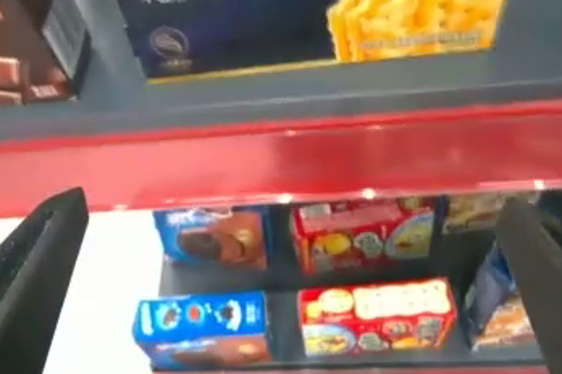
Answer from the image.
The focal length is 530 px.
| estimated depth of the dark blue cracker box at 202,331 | 51.1cm |
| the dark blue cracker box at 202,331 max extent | 13.0cm |
